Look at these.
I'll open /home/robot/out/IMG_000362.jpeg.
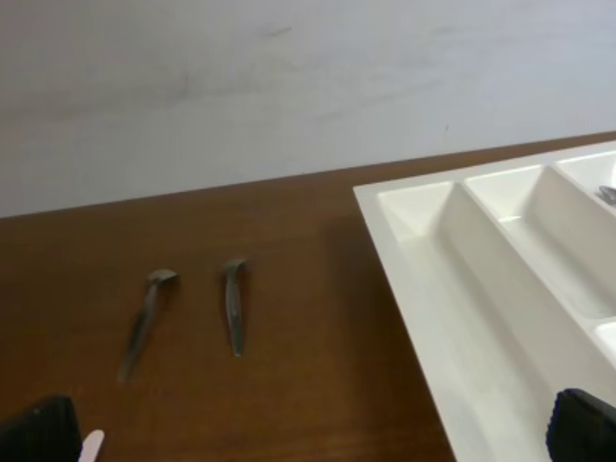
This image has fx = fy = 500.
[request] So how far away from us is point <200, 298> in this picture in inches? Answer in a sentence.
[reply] The distance from the camera to point <200, 298> is 17.0 inches.
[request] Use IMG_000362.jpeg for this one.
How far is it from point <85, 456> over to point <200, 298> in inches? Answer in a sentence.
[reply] As the crow flies, point <85, 456> to point <200, 298> is 6.2 inches.
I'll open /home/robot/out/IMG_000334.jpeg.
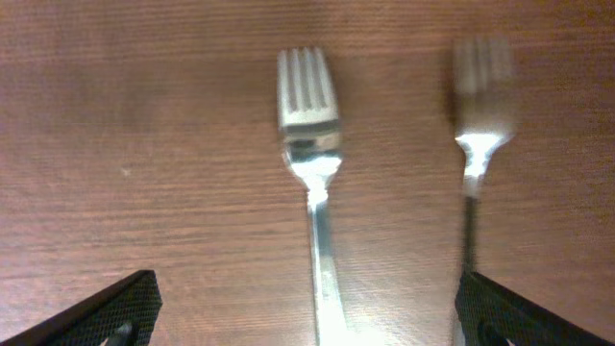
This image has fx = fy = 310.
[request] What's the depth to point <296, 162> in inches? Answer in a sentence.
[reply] Point <296, 162> is at a depth of 5.7 inches.
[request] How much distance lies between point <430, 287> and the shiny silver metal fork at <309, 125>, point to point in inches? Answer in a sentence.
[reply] The distance from point <430, 287> to the shiny silver metal fork at <309, 125> is 4.4 inches.
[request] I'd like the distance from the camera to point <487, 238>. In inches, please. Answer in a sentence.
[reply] Point <487, 238> is at a depth of 6.8 inches.
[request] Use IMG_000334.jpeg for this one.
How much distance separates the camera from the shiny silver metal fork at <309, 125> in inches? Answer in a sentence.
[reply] In camera coordinates, the shiny silver metal fork at <309, 125> has a depth of 5.7 inches.
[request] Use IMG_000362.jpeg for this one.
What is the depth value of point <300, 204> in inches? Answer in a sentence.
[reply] Looking through the camera, point <300, 204> is about 22.1 inches away.
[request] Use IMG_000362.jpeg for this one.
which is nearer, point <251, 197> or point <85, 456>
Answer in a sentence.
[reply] Between point <251, 197> and point <85, 456>, the one that comes first in depth is point <85, 456>.
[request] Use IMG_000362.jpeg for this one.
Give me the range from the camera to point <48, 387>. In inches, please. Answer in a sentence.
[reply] The photo places point <48, 387> at a depth of 14.3 inches.
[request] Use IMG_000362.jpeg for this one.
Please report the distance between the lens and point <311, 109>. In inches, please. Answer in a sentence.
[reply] The distance between the lens and point <311, 109> is 23.6 inches.
